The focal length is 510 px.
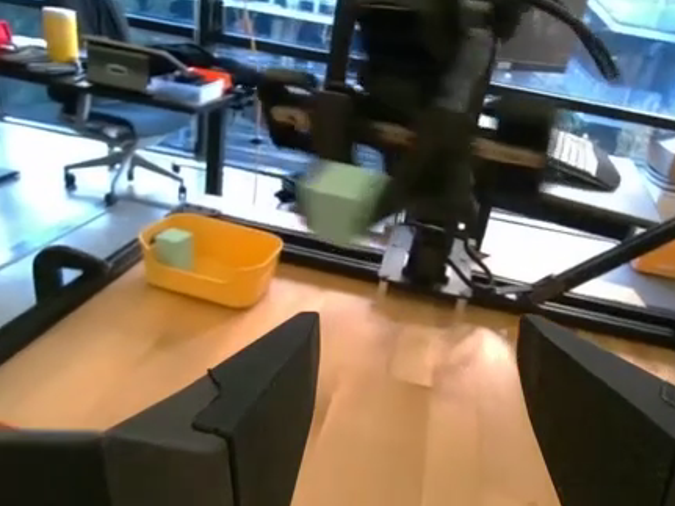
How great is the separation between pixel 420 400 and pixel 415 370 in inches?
1.78

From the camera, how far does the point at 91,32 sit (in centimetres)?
271.2

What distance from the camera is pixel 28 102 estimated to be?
3.616m

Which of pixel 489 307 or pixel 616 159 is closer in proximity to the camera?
pixel 489 307

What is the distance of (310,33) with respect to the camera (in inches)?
127.16

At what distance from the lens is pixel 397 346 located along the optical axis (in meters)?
0.565

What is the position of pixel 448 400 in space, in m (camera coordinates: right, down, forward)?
(0.111, 0.146, 0.496)

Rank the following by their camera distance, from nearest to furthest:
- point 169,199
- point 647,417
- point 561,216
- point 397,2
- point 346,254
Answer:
point 647,417 → point 397,2 → point 346,254 → point 561,216 → point 169,199

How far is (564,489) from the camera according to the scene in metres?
0.082

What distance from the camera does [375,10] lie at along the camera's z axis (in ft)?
0.968

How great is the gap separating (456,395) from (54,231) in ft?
8.255

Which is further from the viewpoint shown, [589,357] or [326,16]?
[326,16]

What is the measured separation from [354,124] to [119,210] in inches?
109.55

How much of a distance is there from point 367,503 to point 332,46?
97.8 centimetres

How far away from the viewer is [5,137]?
3574mm

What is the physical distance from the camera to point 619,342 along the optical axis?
63.1 cm

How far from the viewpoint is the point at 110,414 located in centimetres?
42.8

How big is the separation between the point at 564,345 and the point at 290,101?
277 mm

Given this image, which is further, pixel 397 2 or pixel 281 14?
pixel 281 14

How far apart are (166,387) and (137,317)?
0.383 feet

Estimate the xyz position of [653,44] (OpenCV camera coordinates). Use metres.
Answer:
(1.848, -1.218, 2.794)

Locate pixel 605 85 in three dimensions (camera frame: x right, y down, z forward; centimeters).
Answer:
(162.5, -101.8, 293.4)

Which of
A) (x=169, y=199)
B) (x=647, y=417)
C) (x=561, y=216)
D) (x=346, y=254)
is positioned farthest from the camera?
(x=169, y=199)
